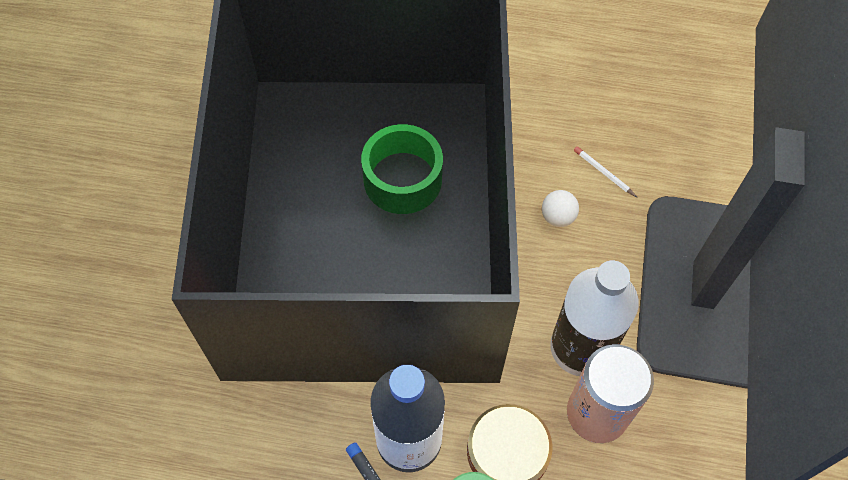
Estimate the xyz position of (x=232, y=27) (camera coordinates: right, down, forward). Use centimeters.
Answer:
(-20.9, -23.2, 100.5)

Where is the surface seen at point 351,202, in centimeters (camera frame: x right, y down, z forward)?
(-8.5, -4.4, 108.7)

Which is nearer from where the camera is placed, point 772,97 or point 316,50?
point 772,97

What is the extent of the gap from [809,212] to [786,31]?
24.6cm

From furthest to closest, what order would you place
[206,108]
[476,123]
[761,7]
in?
[761,7], [476,123], [206,108]

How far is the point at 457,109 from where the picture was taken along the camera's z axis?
114.9 cm

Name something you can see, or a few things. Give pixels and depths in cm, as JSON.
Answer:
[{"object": "can", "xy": [509, 444], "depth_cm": 92.5}]

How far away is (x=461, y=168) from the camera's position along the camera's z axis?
1.109 m

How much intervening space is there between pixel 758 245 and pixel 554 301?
0.240 m

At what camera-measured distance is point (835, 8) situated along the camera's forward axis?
0.780 meters

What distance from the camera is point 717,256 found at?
938 mm

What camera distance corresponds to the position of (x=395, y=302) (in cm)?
79.7

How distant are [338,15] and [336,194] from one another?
206 mm

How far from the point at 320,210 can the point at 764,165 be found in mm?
500

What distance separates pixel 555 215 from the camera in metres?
1.046

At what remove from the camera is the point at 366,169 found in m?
1.052

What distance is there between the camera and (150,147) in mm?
1124

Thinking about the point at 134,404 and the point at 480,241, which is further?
the point at 480,241
